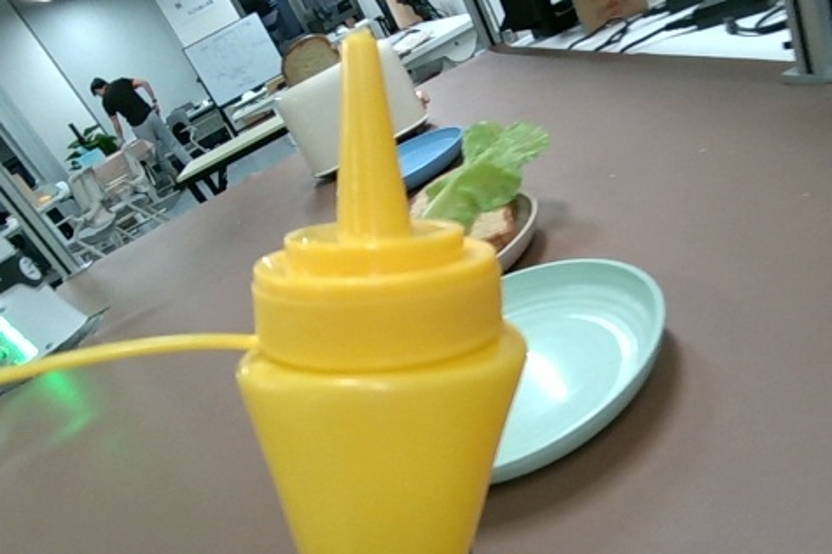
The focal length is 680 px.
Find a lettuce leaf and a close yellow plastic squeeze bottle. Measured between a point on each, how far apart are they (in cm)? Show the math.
Lettuce leaf: pixel (486, 180), depth ≈ 59.7 cm
Close yellow plastic squeeze bottle: pixel (378, 380), depth ≈ 8.6 cm
Gap in the image plane ≈ 14.2 cm
Depth gap = 59.7 - 8.6 = 51.1 cm
Straight-line distance = √(gap in the image plane² + depth gap²) = √(14.2² + 51.1²) = 53.0 cm
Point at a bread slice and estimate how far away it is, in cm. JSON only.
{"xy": [493, 222], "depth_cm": 58.2}
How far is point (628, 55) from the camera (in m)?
0.995
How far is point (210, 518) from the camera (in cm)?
44.0
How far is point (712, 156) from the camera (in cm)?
56.7
